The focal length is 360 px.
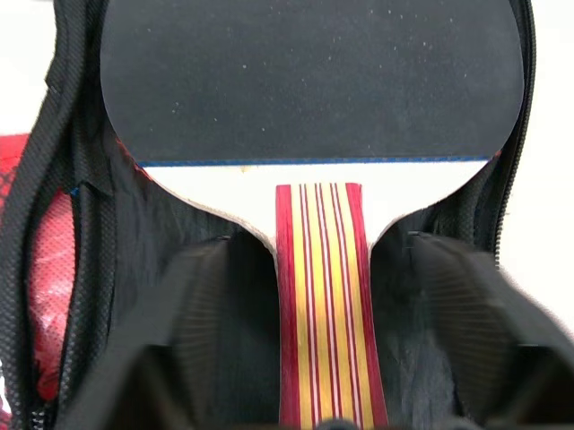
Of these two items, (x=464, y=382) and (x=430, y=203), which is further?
(x=430, y=203)

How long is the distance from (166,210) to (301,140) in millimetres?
53

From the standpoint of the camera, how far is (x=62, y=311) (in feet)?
0.369

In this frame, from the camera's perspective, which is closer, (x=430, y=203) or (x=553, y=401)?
(x=553, y=401)

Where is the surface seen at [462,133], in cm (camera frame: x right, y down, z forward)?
(6.5, -2.9, 12.7)

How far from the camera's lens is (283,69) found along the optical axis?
0.415ft

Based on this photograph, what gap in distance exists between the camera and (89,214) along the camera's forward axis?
12.1cm

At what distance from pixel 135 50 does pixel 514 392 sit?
14.6 centimetres

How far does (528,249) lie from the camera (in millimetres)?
139

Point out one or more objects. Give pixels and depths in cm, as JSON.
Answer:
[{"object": "table tennis paddle", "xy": [327, 296], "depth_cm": 9.9}]

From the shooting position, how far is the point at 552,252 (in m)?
0.139

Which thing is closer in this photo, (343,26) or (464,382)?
(464,382)

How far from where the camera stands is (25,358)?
0.347 feet

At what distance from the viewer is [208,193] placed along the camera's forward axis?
0.373 feet

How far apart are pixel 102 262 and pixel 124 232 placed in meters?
0.013

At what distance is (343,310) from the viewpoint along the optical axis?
3.84 inches

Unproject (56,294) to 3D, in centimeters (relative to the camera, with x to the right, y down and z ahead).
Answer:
(-7.3, 2.6, 11.4)

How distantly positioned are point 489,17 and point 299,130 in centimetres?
9.5
